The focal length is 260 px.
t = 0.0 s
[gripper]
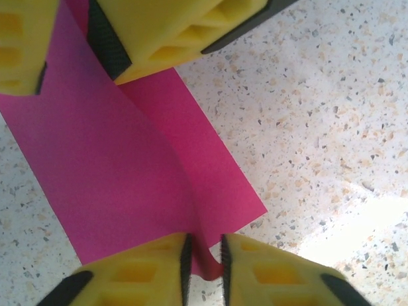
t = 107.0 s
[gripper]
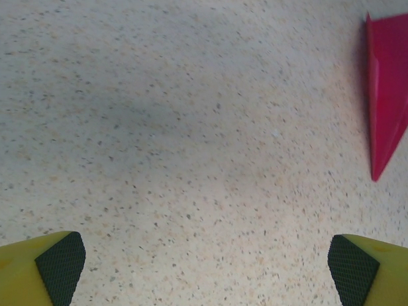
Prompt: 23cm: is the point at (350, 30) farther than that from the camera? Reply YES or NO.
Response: YES

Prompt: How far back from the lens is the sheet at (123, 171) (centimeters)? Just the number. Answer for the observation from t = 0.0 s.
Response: 13.2

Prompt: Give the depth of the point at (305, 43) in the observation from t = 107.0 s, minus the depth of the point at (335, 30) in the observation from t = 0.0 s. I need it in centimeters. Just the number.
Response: 16.2

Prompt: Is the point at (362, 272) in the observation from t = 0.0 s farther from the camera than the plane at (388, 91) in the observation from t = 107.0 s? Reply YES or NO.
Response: NO

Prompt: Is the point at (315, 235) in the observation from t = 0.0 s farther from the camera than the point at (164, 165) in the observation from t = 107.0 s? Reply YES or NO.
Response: NO

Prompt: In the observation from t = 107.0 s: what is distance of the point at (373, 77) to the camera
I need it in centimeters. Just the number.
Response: 27.5

